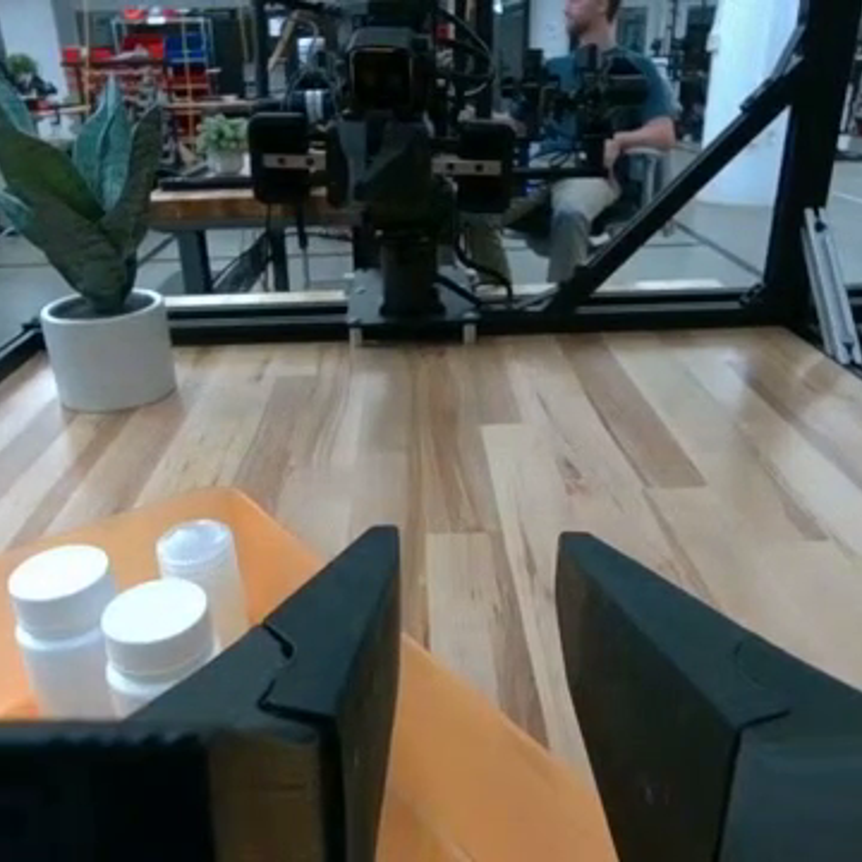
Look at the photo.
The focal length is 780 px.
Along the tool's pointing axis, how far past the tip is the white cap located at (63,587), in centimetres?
Roughly 13.6 centimetres
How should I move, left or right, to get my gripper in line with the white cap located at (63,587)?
Left
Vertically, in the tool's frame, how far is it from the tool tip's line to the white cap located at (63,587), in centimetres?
8.4 centimetres down
